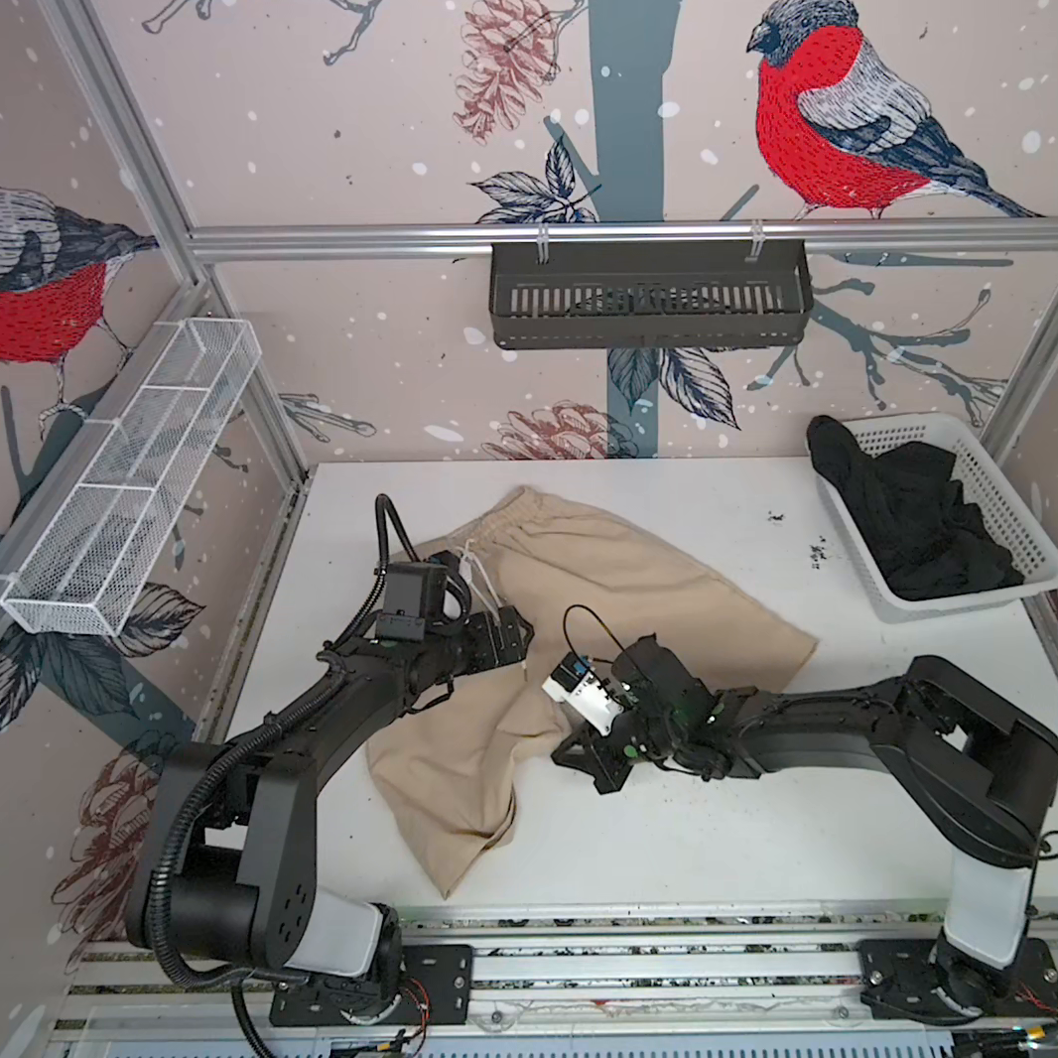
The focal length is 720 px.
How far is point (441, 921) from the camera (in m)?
0.806
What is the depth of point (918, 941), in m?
0.762
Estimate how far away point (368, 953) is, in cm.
62.8
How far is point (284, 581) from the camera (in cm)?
108.6
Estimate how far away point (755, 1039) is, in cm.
71.7
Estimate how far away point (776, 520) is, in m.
1.154
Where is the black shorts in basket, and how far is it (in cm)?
(908, 502), 110.0 cm
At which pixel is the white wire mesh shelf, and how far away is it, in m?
(158, 417), 0.859 m
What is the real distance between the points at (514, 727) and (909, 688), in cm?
49.4
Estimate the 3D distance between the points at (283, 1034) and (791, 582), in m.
0.815
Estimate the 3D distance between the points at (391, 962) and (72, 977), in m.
0.377
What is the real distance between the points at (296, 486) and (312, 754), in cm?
87.1
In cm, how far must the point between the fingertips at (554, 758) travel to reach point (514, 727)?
6.2
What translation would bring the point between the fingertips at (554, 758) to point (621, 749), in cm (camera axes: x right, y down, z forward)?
7.9, -3.6, -8.2
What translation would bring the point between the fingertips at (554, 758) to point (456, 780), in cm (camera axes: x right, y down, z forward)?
-11.9, 2.8, 0.6
